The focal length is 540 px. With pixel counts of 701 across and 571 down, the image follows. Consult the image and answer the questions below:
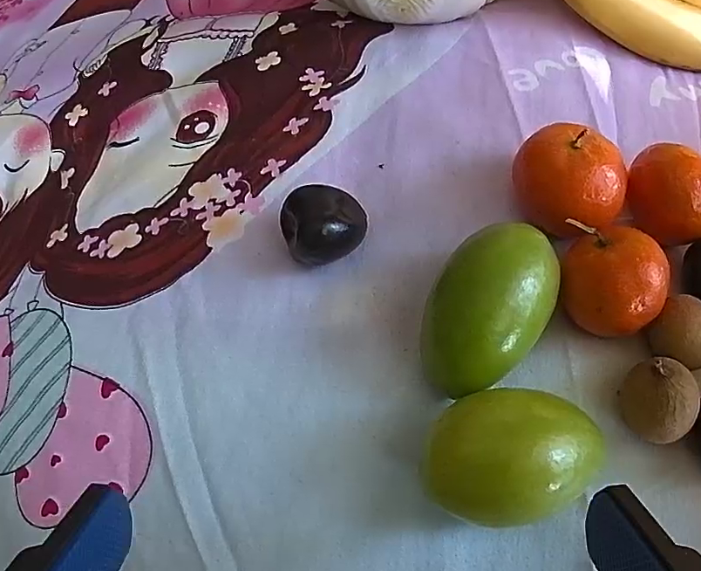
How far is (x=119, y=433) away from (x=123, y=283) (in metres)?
0.06

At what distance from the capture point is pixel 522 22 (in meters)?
0.23

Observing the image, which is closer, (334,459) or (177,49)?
(334,459)

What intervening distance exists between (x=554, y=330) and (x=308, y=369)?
0.08 m

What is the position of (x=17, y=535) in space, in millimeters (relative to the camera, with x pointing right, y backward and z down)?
(-131, -161, 93)

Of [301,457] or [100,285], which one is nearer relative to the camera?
[301,457]

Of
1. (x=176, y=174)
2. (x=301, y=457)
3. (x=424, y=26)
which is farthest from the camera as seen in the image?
(x=424, y=26)

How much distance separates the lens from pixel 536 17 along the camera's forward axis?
9.24 inches

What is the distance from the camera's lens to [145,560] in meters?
0.15

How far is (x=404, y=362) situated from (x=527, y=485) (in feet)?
0.20

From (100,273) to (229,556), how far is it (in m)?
0.13

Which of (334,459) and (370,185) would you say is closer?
(334,459)

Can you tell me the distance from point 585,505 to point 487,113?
155 millimetres

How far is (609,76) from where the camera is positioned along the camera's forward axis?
21.3 centimetres

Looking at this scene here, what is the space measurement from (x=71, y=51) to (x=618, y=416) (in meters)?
0.35

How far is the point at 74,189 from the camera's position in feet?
0.78

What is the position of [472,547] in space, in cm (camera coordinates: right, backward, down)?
(3.6, -14.0, 7.6)

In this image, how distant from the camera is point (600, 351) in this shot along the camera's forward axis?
16.1 cm

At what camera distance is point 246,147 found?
0.23 meters

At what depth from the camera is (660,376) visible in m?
0.14

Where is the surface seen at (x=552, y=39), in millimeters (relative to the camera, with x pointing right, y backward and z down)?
(95, -225, -120)

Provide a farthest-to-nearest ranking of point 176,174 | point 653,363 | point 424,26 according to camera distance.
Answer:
point 424,26, point 176,174, point 653,363

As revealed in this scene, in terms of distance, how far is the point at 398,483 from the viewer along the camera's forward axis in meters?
0.15
